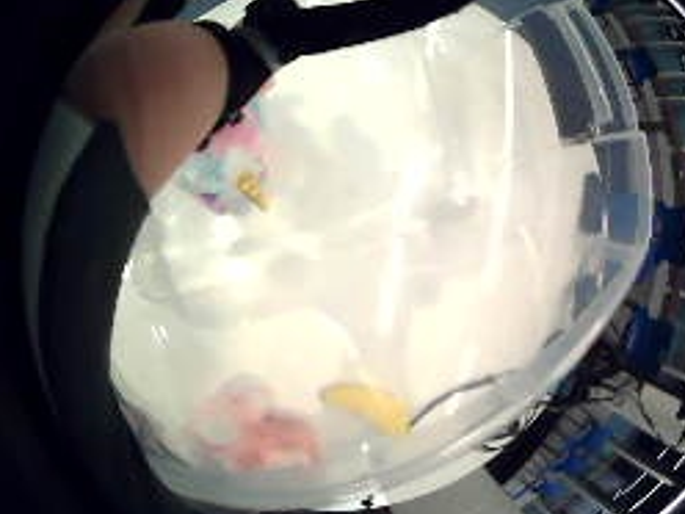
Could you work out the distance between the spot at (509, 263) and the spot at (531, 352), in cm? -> They're about 24.5cm apart.
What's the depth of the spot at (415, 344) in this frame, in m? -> The camera is 0.186m from the spot at (415, 344).
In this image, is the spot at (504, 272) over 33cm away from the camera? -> no
